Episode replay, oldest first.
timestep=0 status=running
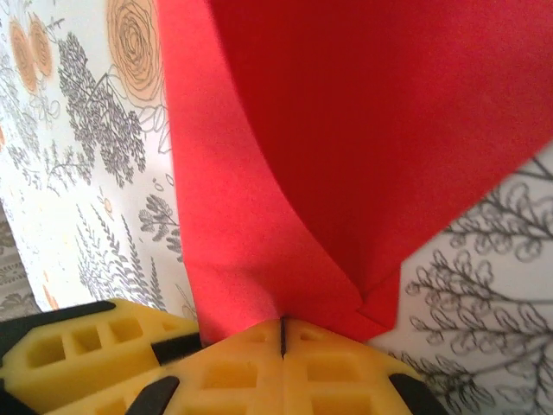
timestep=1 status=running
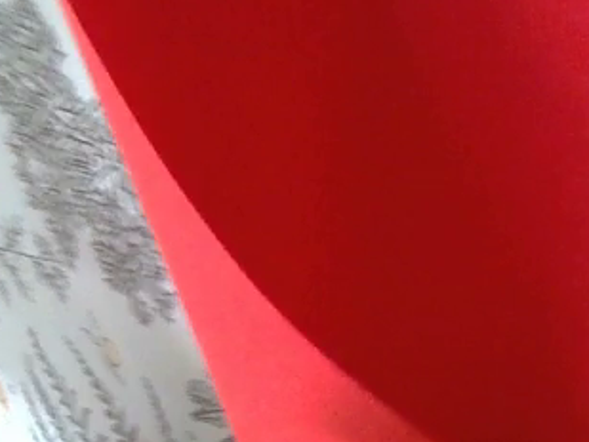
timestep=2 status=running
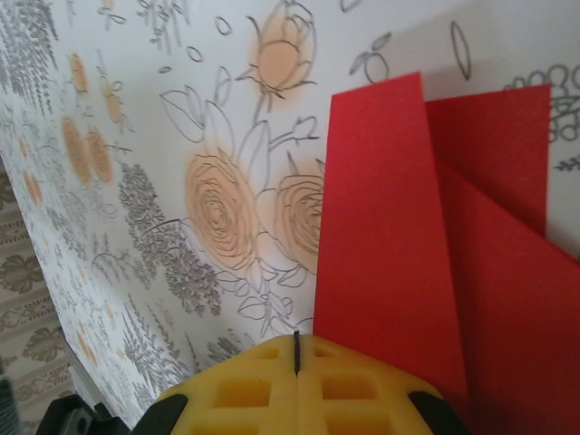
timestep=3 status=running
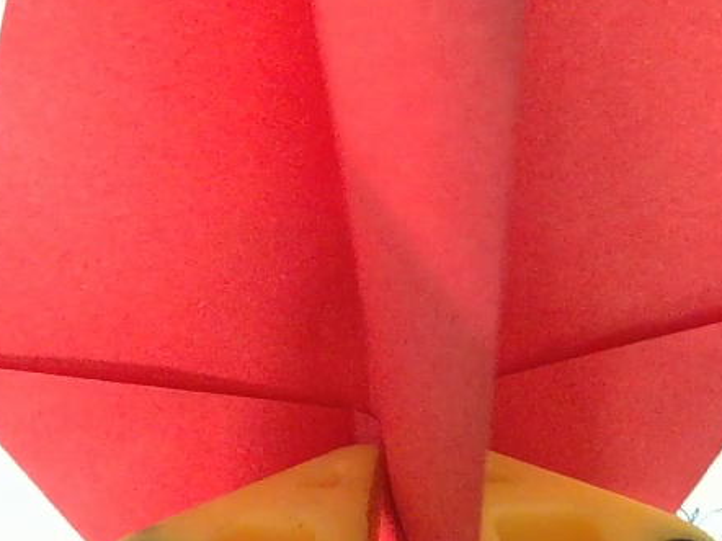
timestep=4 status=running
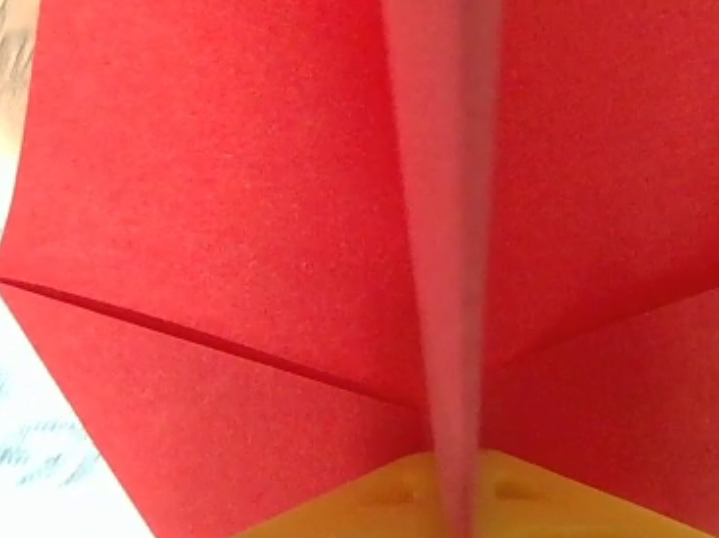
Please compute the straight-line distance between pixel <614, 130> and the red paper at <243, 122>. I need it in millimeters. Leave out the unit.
62

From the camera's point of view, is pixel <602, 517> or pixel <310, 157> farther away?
pixel <310, 157>

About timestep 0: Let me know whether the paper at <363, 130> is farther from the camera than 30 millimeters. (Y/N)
Y

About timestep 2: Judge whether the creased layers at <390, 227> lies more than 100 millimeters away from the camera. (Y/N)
N

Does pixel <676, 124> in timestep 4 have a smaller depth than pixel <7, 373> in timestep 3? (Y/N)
N

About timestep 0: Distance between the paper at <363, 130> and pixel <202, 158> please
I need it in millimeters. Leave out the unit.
44

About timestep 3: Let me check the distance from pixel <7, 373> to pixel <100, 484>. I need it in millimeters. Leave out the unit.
20

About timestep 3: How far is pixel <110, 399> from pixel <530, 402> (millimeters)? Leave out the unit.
57

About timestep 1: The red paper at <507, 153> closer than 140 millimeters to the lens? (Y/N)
Y

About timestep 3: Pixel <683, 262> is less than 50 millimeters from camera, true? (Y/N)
N

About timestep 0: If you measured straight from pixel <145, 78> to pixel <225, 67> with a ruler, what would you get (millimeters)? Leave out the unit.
53

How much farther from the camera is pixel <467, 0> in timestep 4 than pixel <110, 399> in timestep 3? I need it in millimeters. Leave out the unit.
36

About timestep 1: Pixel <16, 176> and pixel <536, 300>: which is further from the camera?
pixel <16, 176>

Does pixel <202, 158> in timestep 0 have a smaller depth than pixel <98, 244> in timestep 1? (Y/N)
Y

